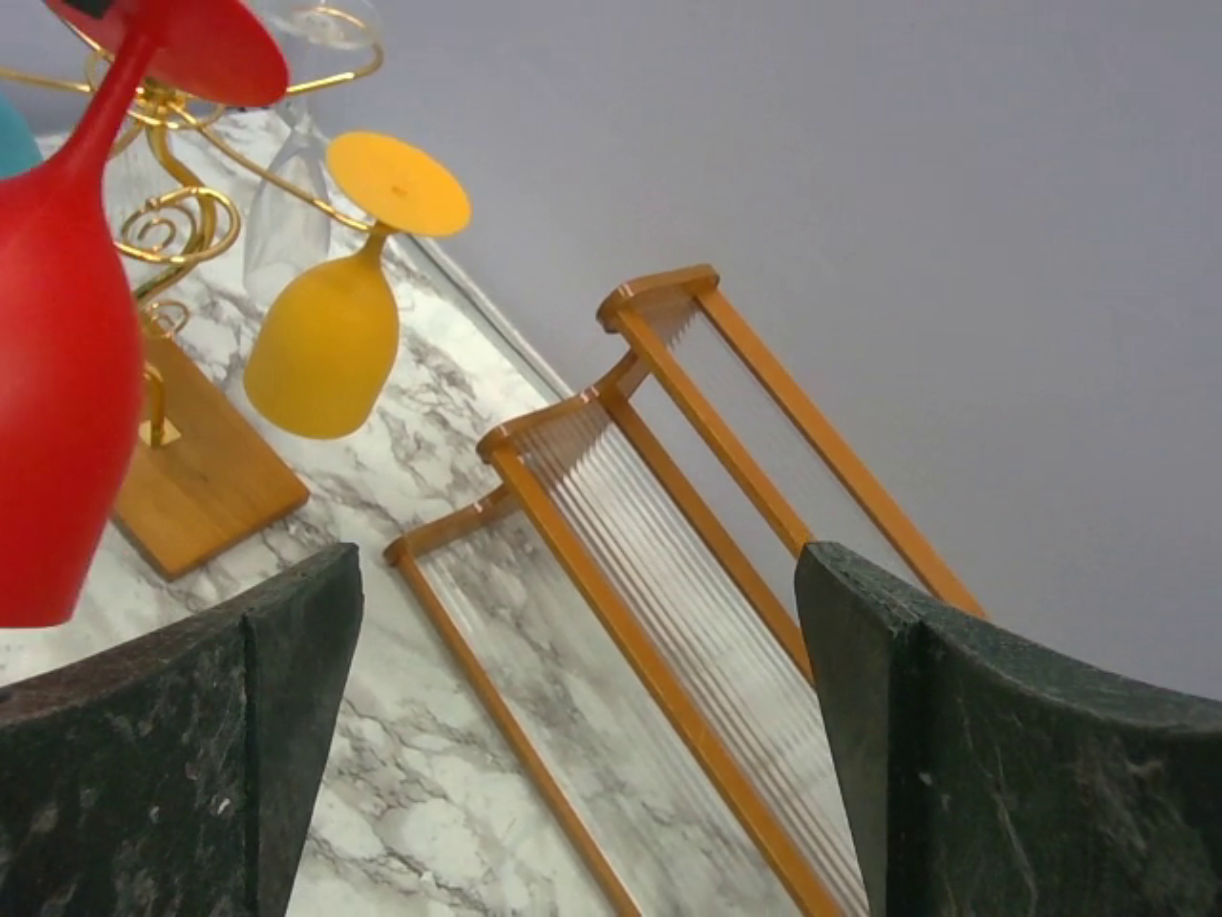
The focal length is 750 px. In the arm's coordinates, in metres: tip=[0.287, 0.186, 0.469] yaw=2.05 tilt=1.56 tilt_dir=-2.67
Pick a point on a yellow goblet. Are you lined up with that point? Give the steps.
Yellow goblet: at (325, 352)
Where the gripper would land, going straight down: (271, 904)
Gap right in the image ≈ -0.062 m, ignoring height (the point only appears right of the landing spot because of the viewpoint)
Gap up in the image ≈ 0.236 m
Image right, in the arm's axes = (cos(yaw), sin(yaw)) = (cos(2.05), sin(2.05)) = (-0.461, 0.887)
Image up, in the arm's axes = (-sin(yaw), cos(yaw)) = (-0.887, -0.461)
Move = gap right × image right + gap up × image up = -0.062 × (-0.461, 0.887) + 0.236 × (-0.887, -0.461) = (-0.181, -0.164) m
Goal = tip + move = (0.287, 0.186) + (-0.181, -0.164) = (0.106, 0.022) m
Length of the move = √((-0.181)² + (-0.164)²) = 0.244 m
Lined up (within 0.02 m)? 0.244 ≥ 0.02, so no
